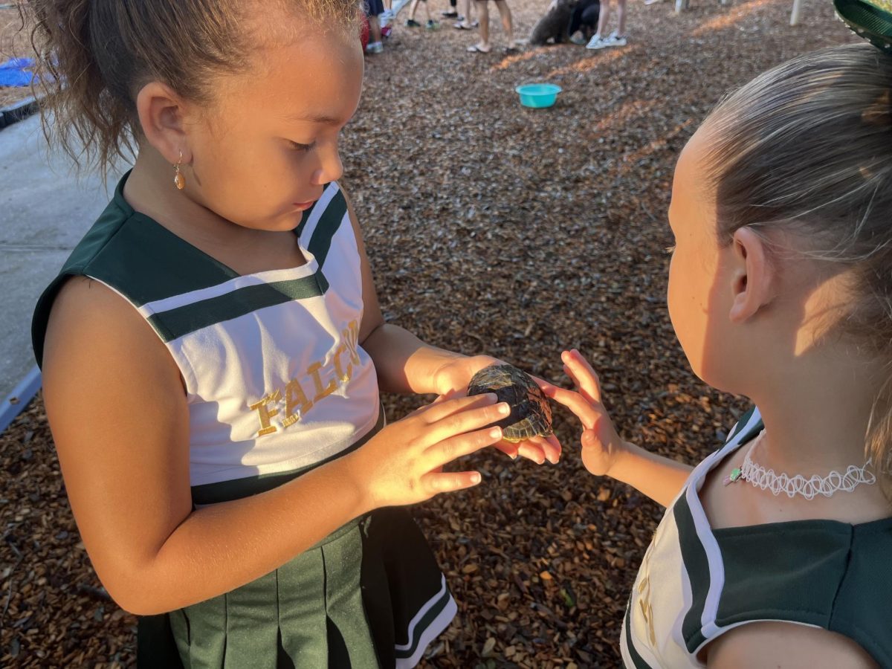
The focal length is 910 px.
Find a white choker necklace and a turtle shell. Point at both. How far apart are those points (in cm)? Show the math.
White choker necklace: pixel (799, 480), depth ≈ 55.2 cm
Turtle shell: pixel (516, 398), depth ≈ 75.5 cm
Offset in the image plane ≈ 15.9 cm
Depth offset = 75.5 - 55.2 = 20.3 cm
Total distance = √(offset in the image plane² + depth offset²) = √(15.9² + 20.3²) = 25.8 cm
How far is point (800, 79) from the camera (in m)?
0.526
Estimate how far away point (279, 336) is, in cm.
63.0
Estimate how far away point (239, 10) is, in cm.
56.0
